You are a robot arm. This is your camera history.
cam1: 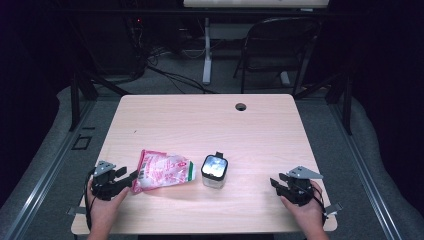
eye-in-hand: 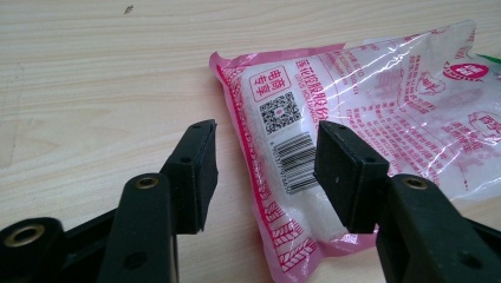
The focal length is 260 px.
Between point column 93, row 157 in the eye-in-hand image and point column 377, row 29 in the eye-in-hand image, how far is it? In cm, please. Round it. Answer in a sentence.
My estimate is 30 centimetres.
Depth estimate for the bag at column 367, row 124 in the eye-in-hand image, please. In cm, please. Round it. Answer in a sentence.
It's 15 centimetres away.
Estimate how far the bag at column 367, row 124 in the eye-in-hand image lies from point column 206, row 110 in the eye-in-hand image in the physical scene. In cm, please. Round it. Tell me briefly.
Approximately 11 centimetres.
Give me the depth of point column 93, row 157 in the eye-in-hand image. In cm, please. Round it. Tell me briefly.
About 16 centimetres from the camera.
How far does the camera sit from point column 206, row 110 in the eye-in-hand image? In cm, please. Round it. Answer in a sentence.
It's 19 centimetres away.
